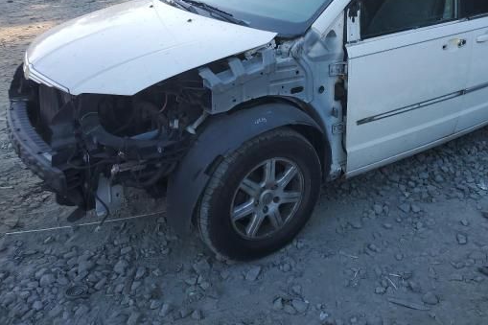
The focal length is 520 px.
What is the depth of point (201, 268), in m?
2.928
